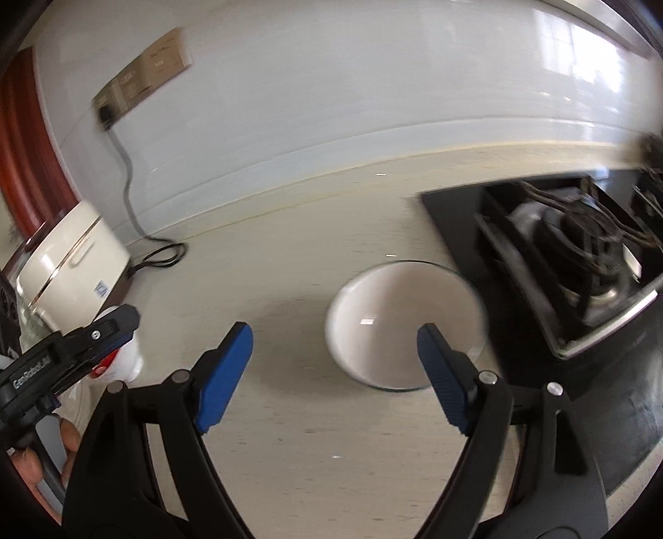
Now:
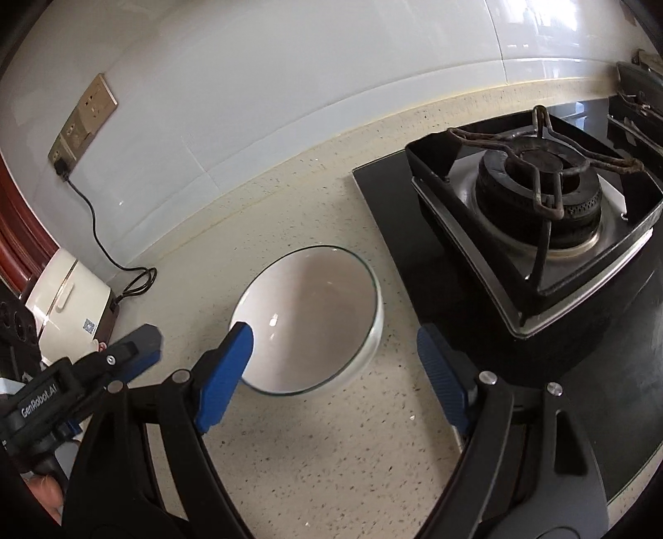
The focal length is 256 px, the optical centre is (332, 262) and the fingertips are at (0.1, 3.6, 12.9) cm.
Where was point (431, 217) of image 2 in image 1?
[488, 249]
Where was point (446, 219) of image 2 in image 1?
[506, 254]
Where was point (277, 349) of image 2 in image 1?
[366, 347]
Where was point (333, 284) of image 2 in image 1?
[431, 298]
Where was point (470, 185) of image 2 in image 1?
[529, 232]
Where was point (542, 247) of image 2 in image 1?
[586, 292]
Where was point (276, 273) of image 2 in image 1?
[375, 278]
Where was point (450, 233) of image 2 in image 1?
[506, 266]
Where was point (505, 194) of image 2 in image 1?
[560, 247]
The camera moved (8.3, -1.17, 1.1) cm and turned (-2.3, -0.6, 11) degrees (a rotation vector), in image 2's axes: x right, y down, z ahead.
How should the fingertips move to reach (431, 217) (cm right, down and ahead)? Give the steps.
In image 1: (488, 249)
Lens distortion: too large to triangulate
Estimated depth ≈ 23.8 cm
Right of the camera ≈ 9.8 cm
Down from the camera ≈ -4.4 cm
Offset = (right, down, depth) - fingertips = (9.8, -4.4, 23.8) - (0.1, 3.6, 12.9) = (9.7, -8.0, 10.9) cm
Between the fingers? no
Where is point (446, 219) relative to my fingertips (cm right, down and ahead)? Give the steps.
In image 1: (506, 254)
Lens distortion: too large to triangulate
Estimated depth ≈ 21.2 cm
Right of the camera ≈ 10.2 cm
Down from the camera ≈ -3.9 cm
Offset = (right, down, depth) - fingertips = (10.2, -3.9, 21.2) - (0.1, 3.6, 12.9) = (10.1, -7.5, 8.3) cm
Between the fingers? no
